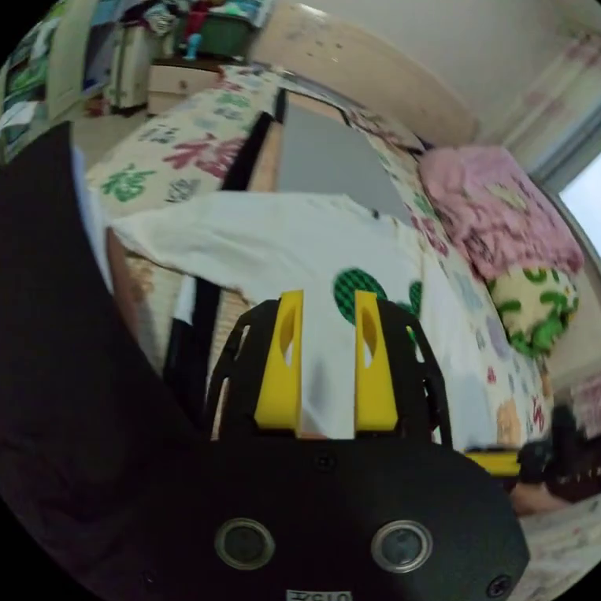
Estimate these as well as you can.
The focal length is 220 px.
Which is nearest the camera out of the point at (502, 227) and the point at (264, 282)? -> point at (264, 282)
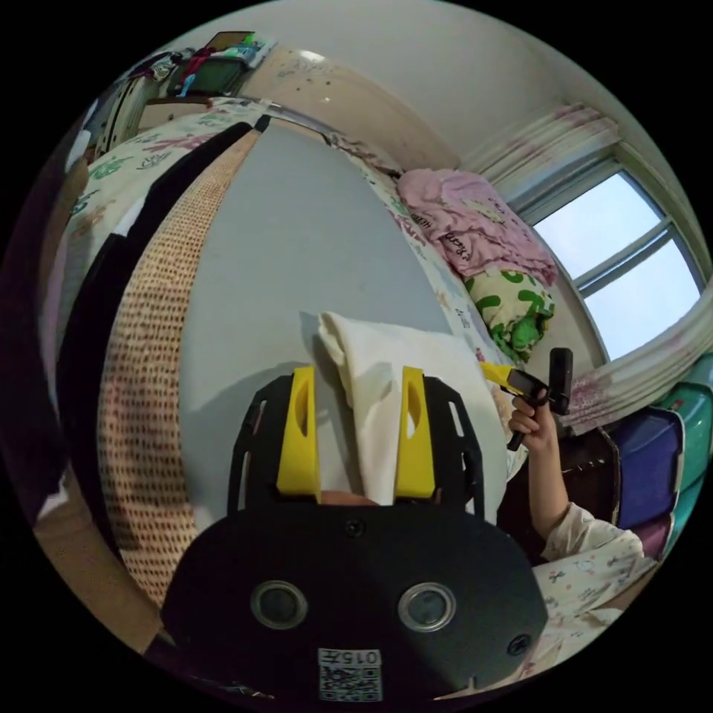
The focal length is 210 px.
Which is nearest the camera out of the point at (310, 253) and the point at (425, 209)? -> point at (310, 253)
